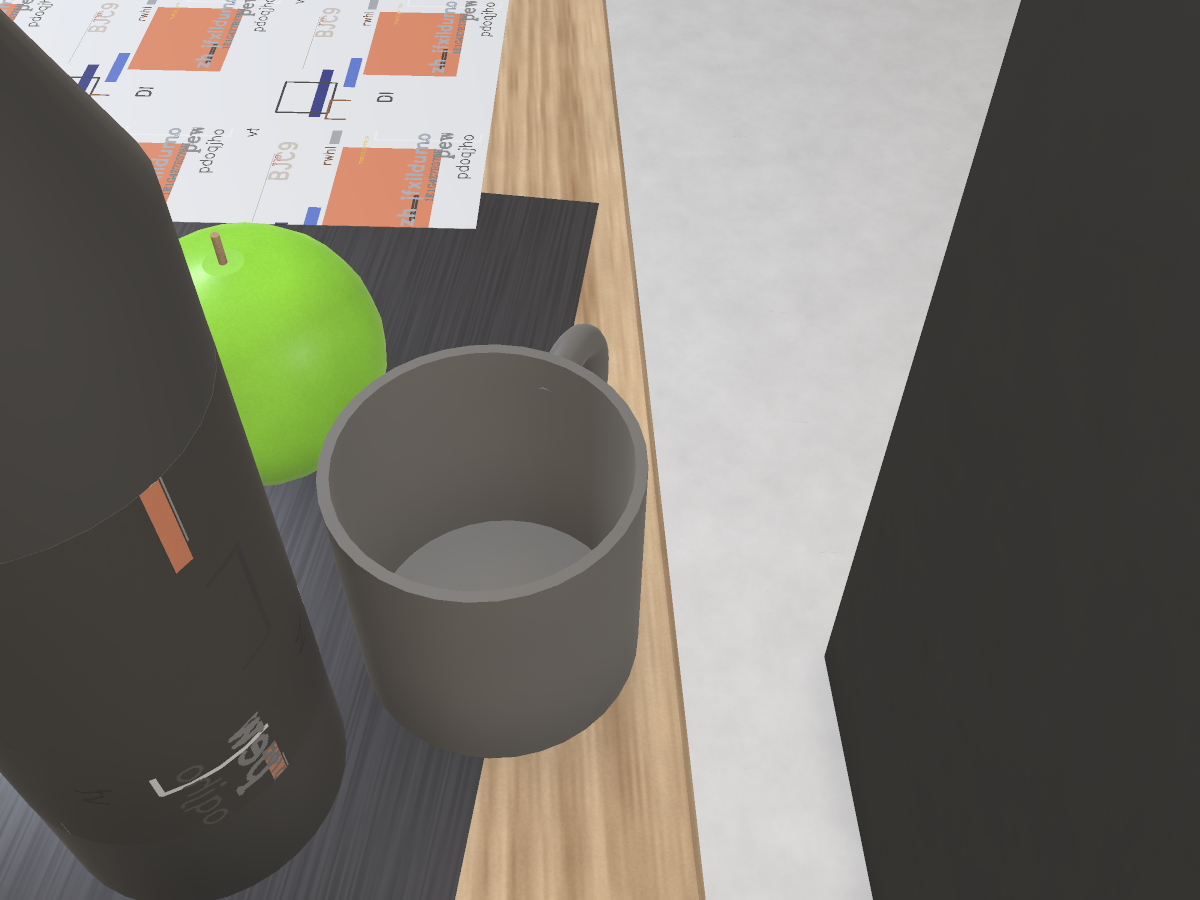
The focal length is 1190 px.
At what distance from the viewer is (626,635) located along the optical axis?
321 mm

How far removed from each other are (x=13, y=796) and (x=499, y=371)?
173mm

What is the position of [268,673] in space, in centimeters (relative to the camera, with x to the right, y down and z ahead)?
(-7.2, 4.8, 25.8)

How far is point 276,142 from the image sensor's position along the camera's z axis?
505 millimetres

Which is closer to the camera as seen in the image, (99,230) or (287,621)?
(99,230)

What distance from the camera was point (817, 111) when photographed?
1941mm

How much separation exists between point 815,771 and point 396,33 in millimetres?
892

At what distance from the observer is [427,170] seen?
0.49 meters

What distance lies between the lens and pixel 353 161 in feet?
1.63

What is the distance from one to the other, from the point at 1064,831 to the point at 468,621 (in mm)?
543

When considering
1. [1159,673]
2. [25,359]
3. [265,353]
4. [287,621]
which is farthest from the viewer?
[1159,673]

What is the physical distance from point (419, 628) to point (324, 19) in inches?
15.30

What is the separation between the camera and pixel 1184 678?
1.806ft

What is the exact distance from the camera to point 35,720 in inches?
8.82

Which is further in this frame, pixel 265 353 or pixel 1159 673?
pixel 1159 673

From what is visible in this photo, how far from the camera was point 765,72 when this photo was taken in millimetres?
2011

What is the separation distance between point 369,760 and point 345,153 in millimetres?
275

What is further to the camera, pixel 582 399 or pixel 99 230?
pixel 582 399

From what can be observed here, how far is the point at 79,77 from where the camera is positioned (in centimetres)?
53.5

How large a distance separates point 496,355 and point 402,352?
118 millimetres

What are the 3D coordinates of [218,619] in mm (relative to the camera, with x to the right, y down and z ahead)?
(-74, 33, 232)

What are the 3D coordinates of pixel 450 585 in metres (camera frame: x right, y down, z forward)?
(-0.045, 0.041, 0.359)

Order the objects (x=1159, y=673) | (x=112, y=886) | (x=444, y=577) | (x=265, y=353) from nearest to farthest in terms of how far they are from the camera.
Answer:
(x=112, y=886) → (x=265, y=353) → (x=444, y=577) → (x=1159, y=673)
